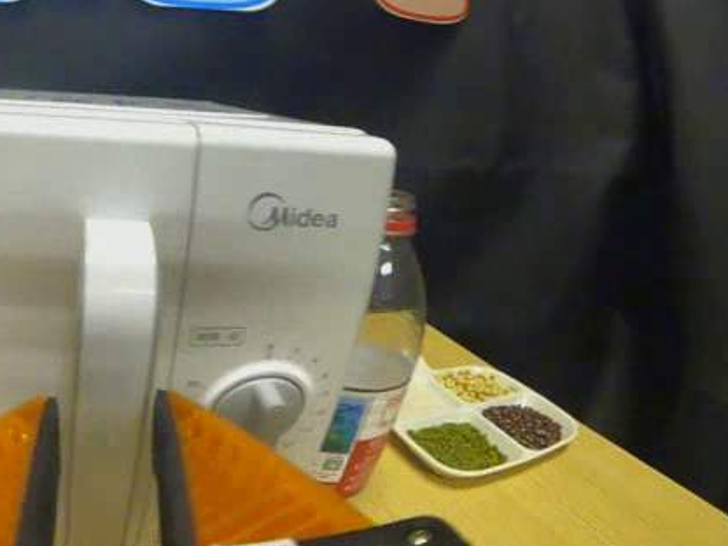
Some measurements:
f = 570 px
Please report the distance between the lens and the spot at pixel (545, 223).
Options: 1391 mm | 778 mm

778 mm

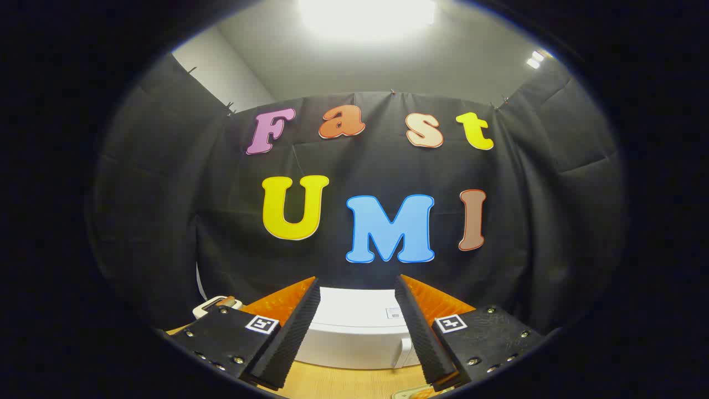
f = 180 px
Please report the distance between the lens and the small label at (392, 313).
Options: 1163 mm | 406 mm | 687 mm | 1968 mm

406 mm

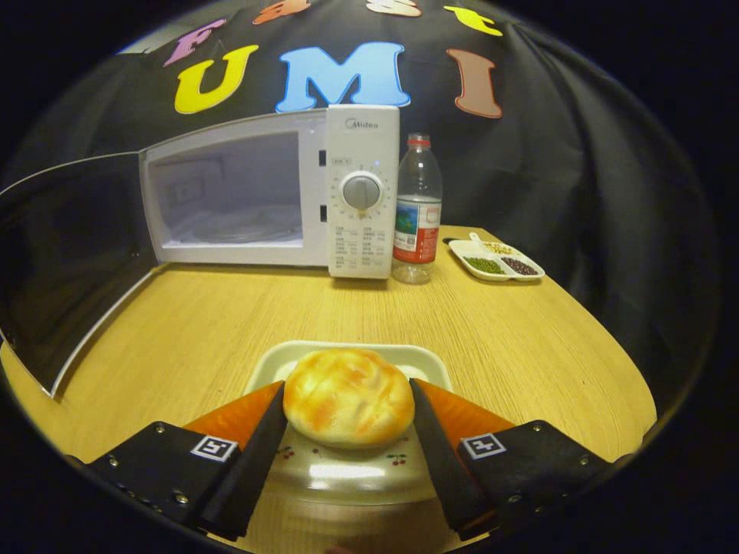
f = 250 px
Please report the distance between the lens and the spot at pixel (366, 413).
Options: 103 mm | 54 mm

103 mm

